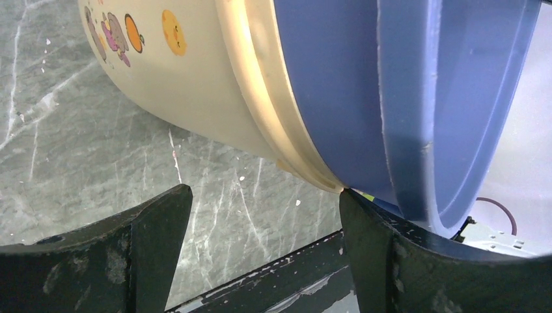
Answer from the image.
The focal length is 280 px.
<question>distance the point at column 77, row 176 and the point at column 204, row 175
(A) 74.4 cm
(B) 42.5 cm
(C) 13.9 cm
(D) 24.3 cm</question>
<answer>C</answer>
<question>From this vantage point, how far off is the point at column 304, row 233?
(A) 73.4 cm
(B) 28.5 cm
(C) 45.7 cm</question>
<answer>C</answer>
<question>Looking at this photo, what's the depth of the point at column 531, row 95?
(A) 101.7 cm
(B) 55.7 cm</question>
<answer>B</answer>
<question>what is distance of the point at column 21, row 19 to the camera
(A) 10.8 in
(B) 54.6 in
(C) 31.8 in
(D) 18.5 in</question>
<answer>A</answer>
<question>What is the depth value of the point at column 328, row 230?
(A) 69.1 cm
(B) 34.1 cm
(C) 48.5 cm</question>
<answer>C</answer>
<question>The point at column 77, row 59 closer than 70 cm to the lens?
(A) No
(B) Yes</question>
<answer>B</answer>
